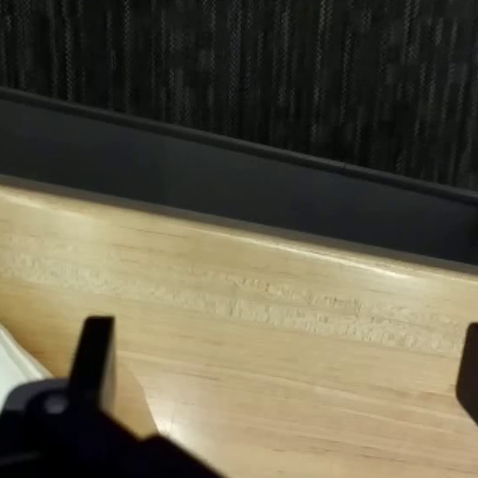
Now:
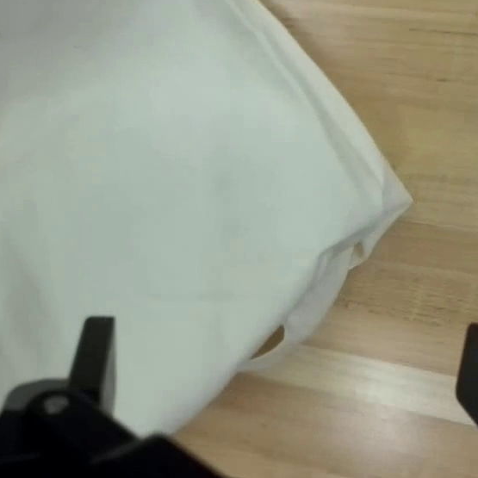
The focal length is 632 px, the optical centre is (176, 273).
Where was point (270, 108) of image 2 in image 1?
hidden
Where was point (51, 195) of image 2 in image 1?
out of view
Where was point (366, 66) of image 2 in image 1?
[136, 398]
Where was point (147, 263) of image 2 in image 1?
out of view
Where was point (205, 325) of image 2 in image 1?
out of view
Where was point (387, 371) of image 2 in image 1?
out of view
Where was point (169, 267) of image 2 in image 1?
out of view
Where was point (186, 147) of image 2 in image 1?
out of view
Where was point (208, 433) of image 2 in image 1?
out of view
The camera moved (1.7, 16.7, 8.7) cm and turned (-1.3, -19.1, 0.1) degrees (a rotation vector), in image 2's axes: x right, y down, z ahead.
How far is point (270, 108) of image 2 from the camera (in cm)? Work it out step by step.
In image 1: hidden, so can't triangulate
Estimated depth ≈ 25.5 cm
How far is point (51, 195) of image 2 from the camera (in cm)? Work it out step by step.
In image 1: out of view, so can't triangulate
Estimated depth ≈ 29.1 cm
